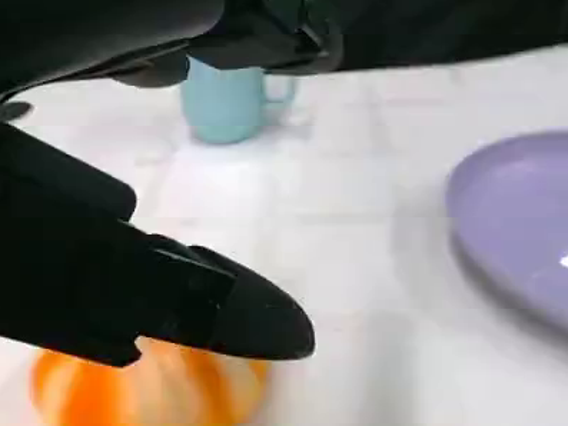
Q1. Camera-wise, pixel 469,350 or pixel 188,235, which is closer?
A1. Going with pixel 469,350.

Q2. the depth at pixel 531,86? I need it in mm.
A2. Roughly 541 millimeters.

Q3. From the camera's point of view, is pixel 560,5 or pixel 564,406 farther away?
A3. Pixel 560,5, it's more distant.

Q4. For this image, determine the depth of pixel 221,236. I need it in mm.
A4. Around 379 millimeters.

